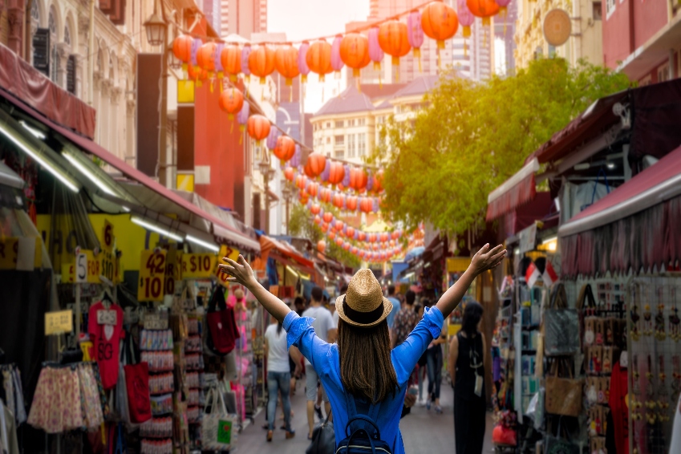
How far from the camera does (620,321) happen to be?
27.6ft

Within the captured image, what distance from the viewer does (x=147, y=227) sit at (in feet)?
38.3

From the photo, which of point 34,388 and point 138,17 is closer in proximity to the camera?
point 34,388

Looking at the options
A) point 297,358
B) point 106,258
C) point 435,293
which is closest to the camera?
point 106,258

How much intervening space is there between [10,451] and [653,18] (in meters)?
18.6

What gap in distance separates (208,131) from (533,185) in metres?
18.2

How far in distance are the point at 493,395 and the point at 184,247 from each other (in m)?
5.39

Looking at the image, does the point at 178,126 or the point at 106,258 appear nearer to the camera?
the point at 106,258

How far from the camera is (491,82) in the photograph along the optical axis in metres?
21.8

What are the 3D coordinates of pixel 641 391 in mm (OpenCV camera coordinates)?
(2498, 1362, 7414)

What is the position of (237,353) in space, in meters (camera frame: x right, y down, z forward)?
(-1.67, 2.06, 14.54)

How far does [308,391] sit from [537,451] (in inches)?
146

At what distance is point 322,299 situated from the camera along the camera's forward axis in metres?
13.9

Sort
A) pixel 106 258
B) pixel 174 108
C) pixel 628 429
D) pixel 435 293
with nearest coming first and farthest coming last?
1. pixel 628 429
2. pixel 106 258
3. pixel 174 108
4. pixel 435 293

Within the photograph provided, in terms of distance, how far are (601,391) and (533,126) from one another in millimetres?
10452

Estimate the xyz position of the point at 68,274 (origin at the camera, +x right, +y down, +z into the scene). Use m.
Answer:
(-2.68, 0.47, 8.80)

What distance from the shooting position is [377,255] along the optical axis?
64250 millimetres

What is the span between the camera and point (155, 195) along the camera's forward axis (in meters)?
10.9

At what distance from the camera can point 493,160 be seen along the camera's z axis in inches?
787

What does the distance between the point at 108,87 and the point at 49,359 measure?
1621 cm

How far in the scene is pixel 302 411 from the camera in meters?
17.4

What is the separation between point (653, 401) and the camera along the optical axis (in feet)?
24.2
